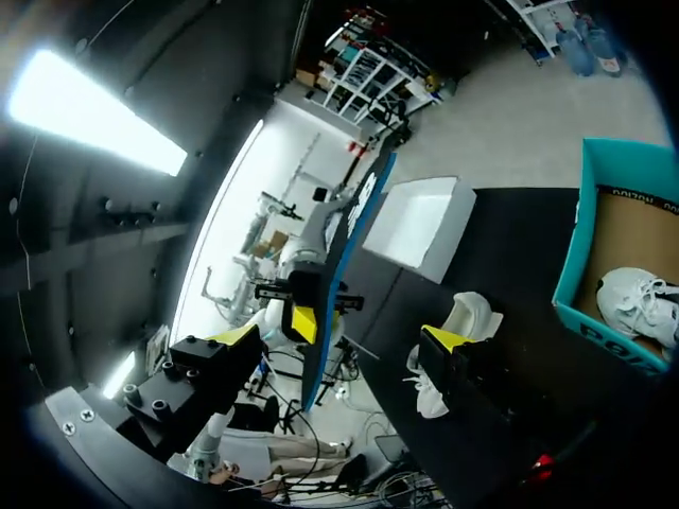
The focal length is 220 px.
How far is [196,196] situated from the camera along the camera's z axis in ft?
13.139

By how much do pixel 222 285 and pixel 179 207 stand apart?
6.499ft

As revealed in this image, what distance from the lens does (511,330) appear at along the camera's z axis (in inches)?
13.08

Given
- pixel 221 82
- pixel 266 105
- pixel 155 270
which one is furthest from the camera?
pixel 266 105

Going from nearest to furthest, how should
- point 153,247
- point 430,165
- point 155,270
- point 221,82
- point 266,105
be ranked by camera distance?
point 430,165 → point 221,82 → point 153,247 → point 155,270 → point 266,105

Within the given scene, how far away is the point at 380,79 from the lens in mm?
3279

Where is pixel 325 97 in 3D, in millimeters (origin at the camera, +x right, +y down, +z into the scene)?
(-389, -3616, 4410)

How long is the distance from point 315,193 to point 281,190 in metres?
1.460

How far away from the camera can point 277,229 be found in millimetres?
4458

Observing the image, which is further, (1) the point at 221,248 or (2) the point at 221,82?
(1) the point at 221,248

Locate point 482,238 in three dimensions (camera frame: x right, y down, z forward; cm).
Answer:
(36.7, -3.2, 50.5)

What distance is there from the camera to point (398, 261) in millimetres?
659

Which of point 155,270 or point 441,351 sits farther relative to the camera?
point 155,270

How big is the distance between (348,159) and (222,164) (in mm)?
2788

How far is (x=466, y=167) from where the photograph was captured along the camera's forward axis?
5.913ft

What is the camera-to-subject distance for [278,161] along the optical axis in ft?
14.426

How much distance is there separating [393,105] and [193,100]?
359.6cm

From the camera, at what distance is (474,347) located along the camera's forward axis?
73 mm

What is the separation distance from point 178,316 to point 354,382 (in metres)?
4.560

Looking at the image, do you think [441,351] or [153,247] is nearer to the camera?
[441,351]

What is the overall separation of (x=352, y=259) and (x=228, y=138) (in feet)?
14.810

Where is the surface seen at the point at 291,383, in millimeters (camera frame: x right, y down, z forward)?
(-775, 2048, 2961)

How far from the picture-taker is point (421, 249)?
709 mm
